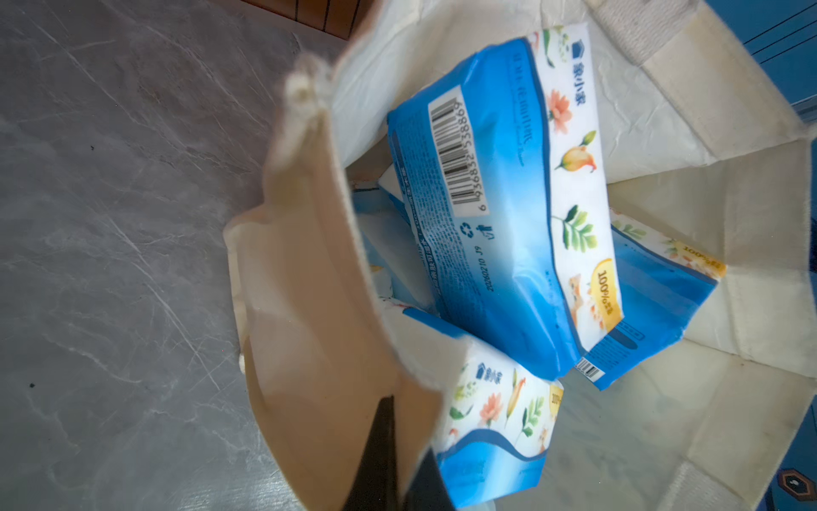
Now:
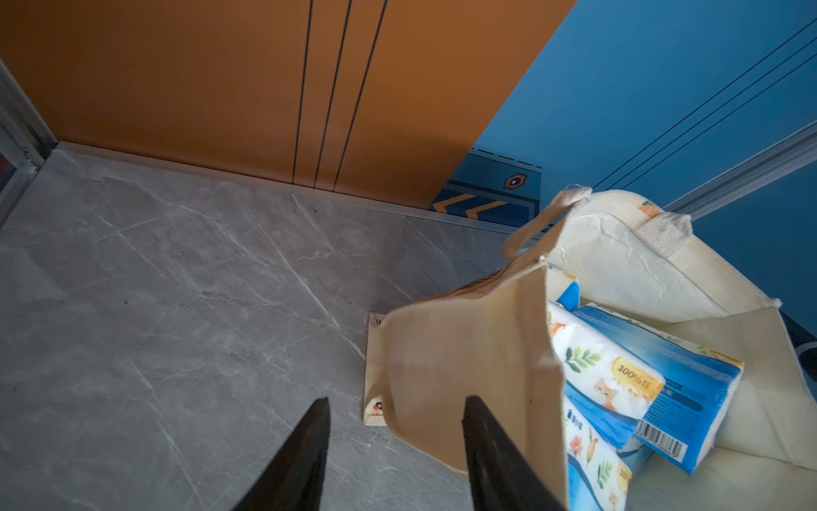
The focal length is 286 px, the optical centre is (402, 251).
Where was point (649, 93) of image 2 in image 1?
out of view
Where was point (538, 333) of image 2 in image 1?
moved
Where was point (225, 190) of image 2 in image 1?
[209, 16]
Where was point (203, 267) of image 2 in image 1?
[188, 117]
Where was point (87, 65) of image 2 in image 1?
out of view
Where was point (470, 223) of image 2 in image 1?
hidden
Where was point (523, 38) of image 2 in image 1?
out of view
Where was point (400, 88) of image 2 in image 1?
out of view
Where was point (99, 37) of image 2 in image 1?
out of view
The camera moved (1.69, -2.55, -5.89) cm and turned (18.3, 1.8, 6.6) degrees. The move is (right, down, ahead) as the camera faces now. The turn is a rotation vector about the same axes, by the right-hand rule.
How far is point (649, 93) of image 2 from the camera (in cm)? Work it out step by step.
Same point in image 1: out of view, so can't triangulate
Estimated depth ≈ 41.1 cm
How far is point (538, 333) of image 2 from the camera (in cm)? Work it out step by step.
Same point in image 1: it moved, so can't triangulate
Estimated depth ≈ 18.0 cm
